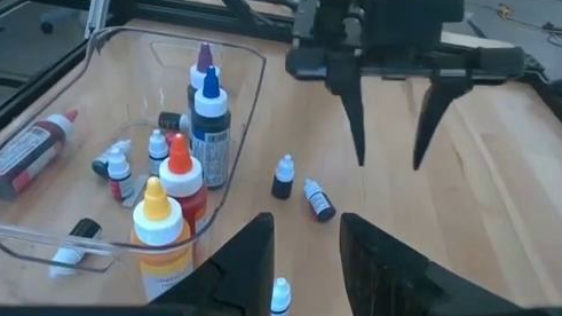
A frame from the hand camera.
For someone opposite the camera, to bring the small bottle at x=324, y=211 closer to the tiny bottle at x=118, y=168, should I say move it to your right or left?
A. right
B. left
A
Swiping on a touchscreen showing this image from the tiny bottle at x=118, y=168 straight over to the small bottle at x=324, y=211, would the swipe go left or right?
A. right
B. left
A
